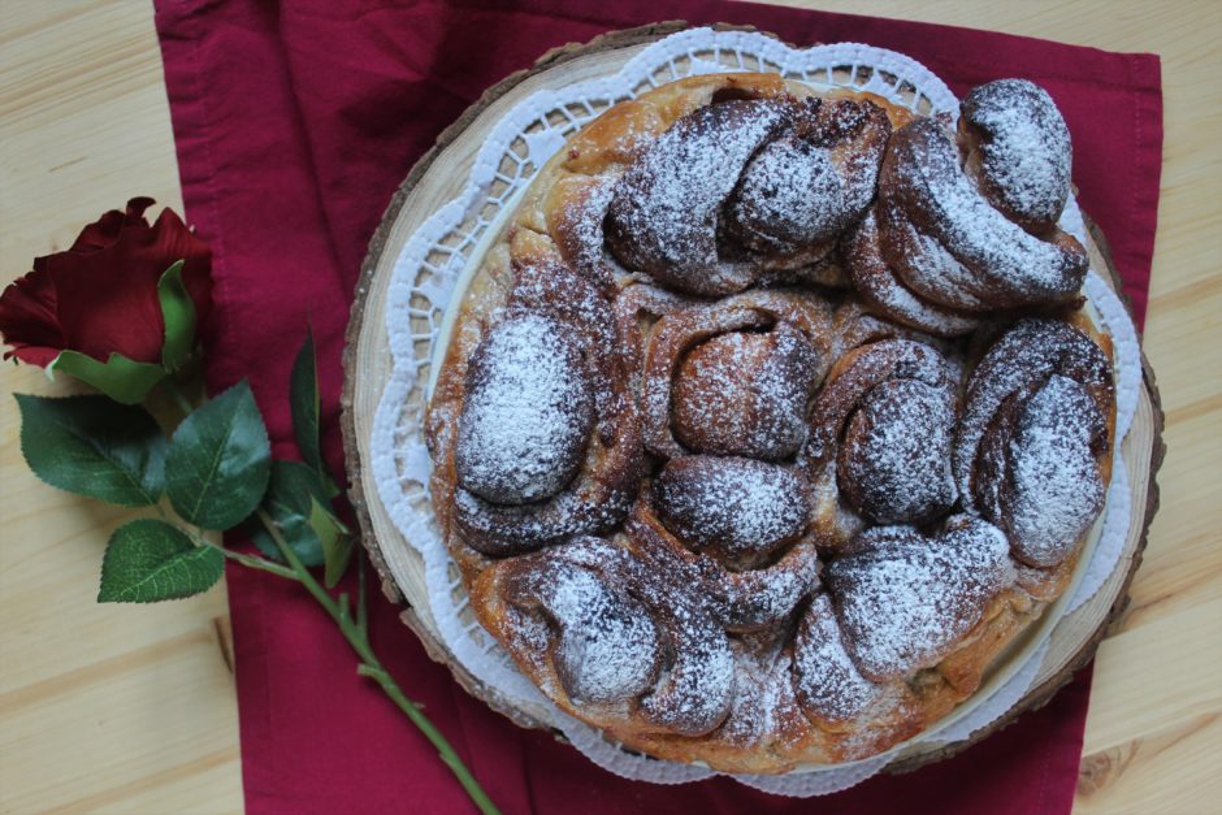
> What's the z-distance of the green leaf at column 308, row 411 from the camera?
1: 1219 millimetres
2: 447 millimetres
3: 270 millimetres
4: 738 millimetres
4
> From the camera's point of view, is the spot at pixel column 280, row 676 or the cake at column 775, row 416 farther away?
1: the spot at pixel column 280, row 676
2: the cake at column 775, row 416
1
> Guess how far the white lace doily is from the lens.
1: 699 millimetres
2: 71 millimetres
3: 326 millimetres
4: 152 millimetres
1
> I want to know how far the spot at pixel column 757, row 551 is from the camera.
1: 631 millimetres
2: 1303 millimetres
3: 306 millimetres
1
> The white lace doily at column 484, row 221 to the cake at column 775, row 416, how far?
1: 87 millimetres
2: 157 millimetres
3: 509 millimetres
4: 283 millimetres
2
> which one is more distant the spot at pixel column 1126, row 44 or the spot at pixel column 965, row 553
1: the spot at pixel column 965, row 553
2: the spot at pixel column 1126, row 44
2
